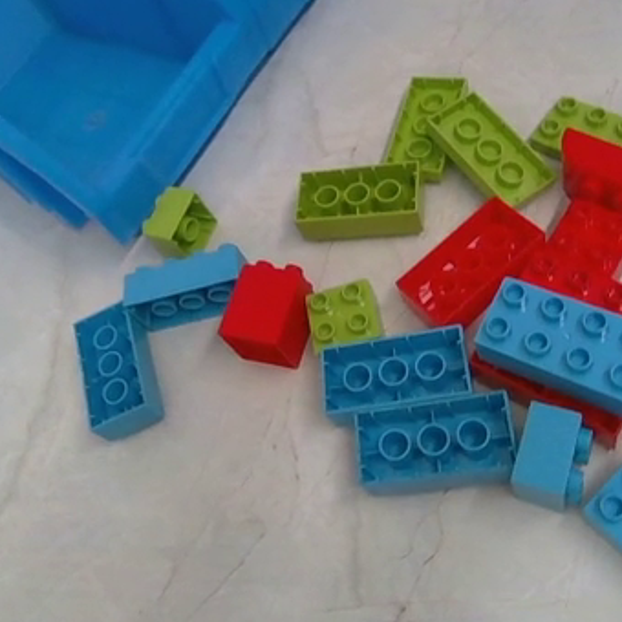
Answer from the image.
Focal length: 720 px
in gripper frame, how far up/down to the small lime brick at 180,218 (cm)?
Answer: The gripper should go 8.1 centimetres down.
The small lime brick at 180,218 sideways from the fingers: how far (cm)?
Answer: It's 6.4 centimetres to the left.
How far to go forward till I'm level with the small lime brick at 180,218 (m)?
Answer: Looks like 0.282 metres.
